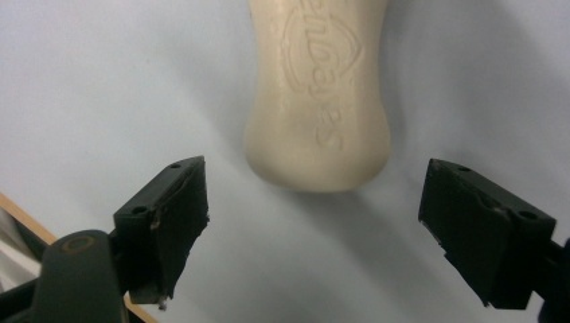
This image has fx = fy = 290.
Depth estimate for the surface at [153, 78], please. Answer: approx. 12.6 cm
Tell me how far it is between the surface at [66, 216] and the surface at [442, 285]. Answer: approx. 19.3 cm
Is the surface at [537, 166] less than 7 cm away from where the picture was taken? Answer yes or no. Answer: no
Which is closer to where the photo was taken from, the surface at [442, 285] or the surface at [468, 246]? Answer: the surface at [468, 246]
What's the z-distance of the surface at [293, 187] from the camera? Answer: approx. 10.4 cm
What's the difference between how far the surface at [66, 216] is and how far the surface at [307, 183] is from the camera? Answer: approx. 5.1 cm
